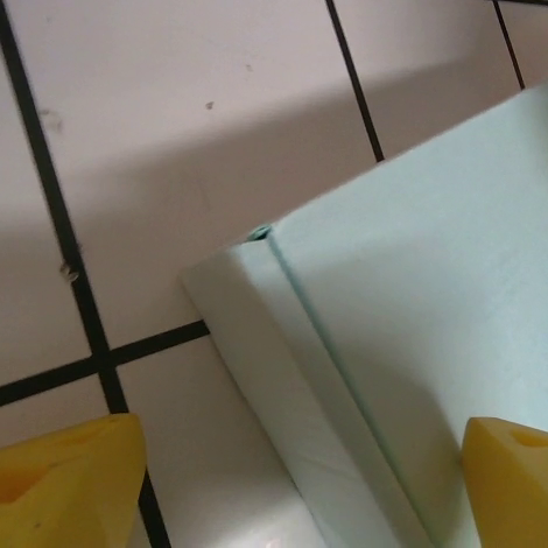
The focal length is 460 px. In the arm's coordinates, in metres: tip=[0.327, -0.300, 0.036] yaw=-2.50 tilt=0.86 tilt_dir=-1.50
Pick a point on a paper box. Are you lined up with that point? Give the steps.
Paper box: at (473, 303)
Where the gripper would land if lowered straight down: (303, 438)
Error right in the picture: about 0.037 m
Error up in the picture: about 0.029 m
Picture right, in the arm's axes = (cos(yaw), sin(yaw)) = (cos(-2.50), sin(-2.50)) = (-0.801, -0.598)
Picture up, in the arm's axes = (-sin(yaw), cos(yaw)) = (0.598, -0.801)
Move = error right * picture right + error up * picture up = 0.037 * (-0.801, -0.598) + 0.029 * (0.598, -0.801) = (-0.012, -0.045) m
New position = tip + move = (0.327, -0.300) + (-0.012, -0.045) = (0.315, -0.345) m
Length of the move = sqrt((-0.012)^2 + (-0.045)^2) = 0.047 m
Lined up (within 0.02 m)? 0.047 >= 0.02, so no
